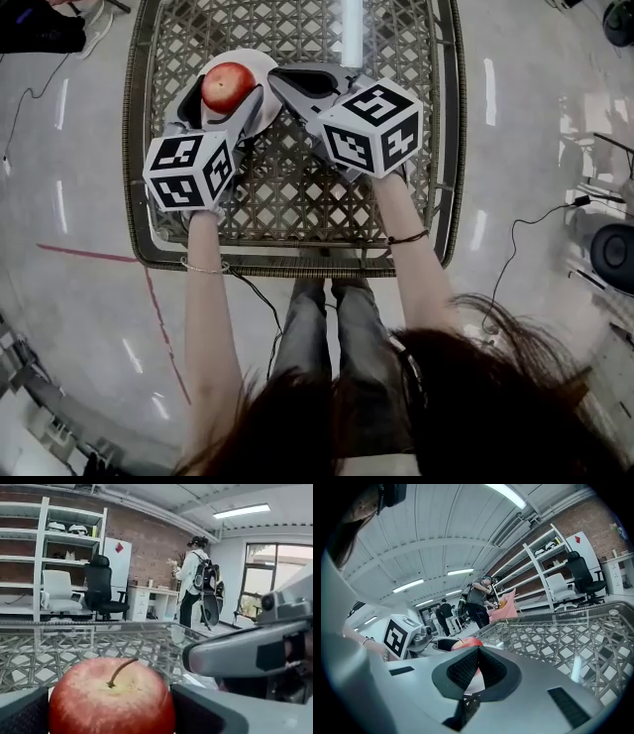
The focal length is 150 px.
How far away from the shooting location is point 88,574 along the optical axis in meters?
2.001

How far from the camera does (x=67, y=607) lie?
5.681ft

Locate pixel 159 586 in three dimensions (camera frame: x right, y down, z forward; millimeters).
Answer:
(89, -625, 4094)

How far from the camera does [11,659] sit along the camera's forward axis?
145mm

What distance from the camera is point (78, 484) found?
6.890 ft

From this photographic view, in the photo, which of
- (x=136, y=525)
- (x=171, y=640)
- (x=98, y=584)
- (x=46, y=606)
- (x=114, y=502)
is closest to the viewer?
(x=171, y=640)

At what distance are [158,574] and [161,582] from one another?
0.238 meters

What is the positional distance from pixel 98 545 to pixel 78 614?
1.287 metres

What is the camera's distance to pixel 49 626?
0.281m

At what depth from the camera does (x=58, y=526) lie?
182.5 cm

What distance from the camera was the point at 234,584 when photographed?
15.701 feet

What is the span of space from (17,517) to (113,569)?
85.66 inches

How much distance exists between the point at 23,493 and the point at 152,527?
10.046 feet

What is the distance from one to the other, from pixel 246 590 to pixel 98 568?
455.9 centimetres

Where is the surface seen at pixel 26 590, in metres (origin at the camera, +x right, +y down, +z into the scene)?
(-2.470, -0.415, 2.100)

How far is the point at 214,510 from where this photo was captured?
3.524 meters

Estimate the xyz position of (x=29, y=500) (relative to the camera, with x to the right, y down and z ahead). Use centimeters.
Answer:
(-226.3, -222.2, 177.2)

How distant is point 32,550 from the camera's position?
2023 mm

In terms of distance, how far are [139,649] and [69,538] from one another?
256.9 centimetres

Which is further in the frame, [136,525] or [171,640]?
[136,525]

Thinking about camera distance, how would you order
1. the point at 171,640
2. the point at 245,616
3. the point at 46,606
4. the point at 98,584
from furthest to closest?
the point at 245,616, the point at 98,584, the point at 46,606, the point at 171,640

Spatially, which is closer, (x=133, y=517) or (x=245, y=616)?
(x=133, y=517)

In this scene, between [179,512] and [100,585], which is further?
[179,512]
